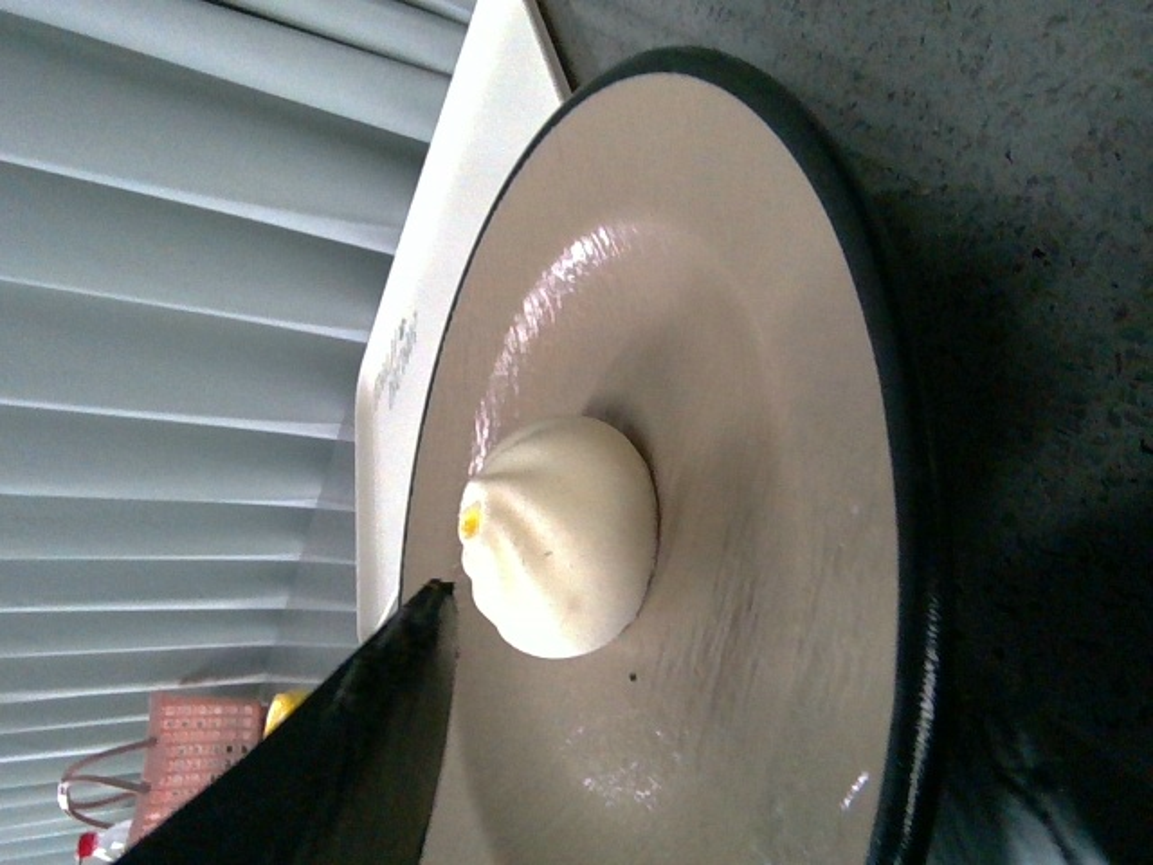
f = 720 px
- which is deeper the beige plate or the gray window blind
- the gray window blind
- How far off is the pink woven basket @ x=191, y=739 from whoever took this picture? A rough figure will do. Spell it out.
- forty-one inches
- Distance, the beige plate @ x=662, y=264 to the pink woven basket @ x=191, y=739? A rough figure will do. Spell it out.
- forty-six inches
